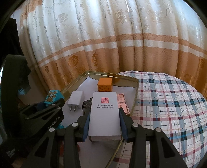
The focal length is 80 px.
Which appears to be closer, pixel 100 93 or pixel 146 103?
pixel 100 93

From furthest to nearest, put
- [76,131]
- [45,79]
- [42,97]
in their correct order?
[42,97] → [45,79] → [76,131]

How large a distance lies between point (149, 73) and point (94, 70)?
297 mm

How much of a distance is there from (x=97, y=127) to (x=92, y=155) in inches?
3.28

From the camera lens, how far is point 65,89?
22.6 cm

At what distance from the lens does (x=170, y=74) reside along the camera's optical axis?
29.3cm

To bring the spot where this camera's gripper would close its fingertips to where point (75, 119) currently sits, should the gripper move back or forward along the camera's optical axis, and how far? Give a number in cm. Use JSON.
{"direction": "forward", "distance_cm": 5.3}

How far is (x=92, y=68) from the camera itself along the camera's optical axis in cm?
44.2

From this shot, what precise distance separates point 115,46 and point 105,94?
0.317m

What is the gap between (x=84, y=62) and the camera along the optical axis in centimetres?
55.3

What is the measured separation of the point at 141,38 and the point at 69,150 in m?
0.416

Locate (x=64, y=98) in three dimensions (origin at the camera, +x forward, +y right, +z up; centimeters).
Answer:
(22.8, -12.5, -3.2)

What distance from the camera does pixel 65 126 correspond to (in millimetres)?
167

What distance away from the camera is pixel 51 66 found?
2.082 ft

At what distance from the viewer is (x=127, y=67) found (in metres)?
0.409

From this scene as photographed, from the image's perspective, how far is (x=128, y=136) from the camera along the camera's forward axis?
6.4cm

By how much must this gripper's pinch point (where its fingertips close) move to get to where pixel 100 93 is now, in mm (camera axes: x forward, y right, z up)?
(1, -8, 29)

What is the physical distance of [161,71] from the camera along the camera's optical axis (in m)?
0.327

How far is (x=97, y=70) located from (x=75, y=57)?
0.655ft

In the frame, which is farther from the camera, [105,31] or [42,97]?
[42,97]

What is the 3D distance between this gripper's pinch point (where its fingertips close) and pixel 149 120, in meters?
0.120

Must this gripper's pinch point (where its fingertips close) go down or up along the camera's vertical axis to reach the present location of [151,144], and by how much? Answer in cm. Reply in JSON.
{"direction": "down", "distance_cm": 2.2}

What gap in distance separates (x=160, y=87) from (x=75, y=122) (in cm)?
29.3

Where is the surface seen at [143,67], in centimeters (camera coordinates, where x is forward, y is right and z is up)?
(36.9, 20.7, 11.0)

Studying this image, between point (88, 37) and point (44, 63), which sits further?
point (44, 63)

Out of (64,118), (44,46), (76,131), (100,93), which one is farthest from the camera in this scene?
(44,46)

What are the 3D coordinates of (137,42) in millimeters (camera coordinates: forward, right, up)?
(301, 156, 217)
